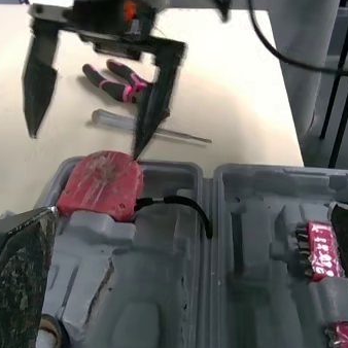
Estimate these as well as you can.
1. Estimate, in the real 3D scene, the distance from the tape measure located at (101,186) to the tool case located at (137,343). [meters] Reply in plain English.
My estimate is 0.128 m.
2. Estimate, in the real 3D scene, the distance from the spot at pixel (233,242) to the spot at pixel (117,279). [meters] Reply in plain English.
My estimate is 0.080 m.
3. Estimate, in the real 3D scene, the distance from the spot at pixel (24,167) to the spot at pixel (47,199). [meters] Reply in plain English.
My estimate is 0.077 m.
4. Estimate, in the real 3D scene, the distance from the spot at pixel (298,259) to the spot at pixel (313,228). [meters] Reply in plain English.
My estimate is 0.025 m.
